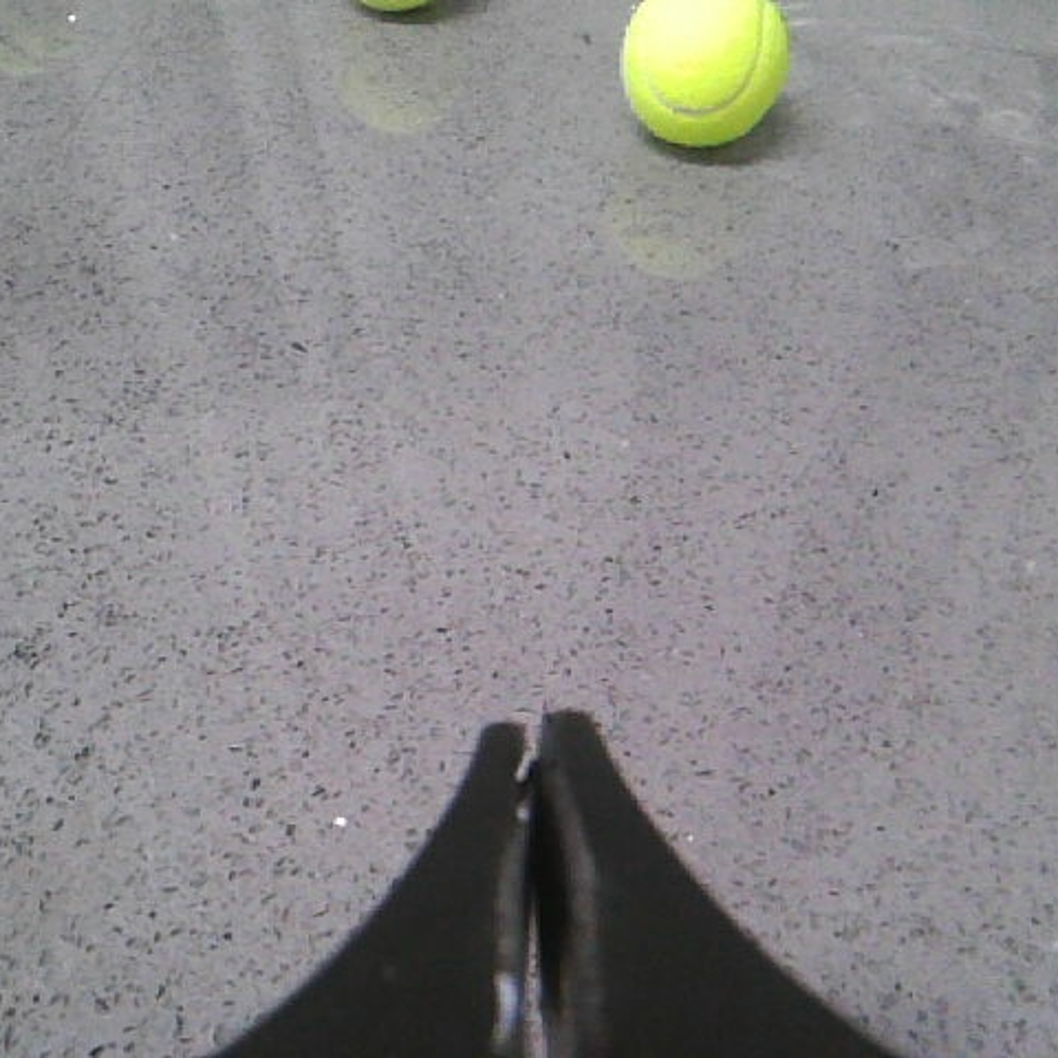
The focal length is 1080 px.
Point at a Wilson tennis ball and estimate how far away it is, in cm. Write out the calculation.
Position in the image: (702, 60)
Endpoints: (622, 73), (785, 73)
Size in pixels = 785 - 622 = 163 px
Physical size ≈ 6.5 cm
Depth = focal length · physical size / size in pixels = 1080 · 6.5 / 163 = 43.1 cm
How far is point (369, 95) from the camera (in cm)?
47.8
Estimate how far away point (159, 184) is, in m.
0.42
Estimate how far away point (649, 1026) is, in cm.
6.3
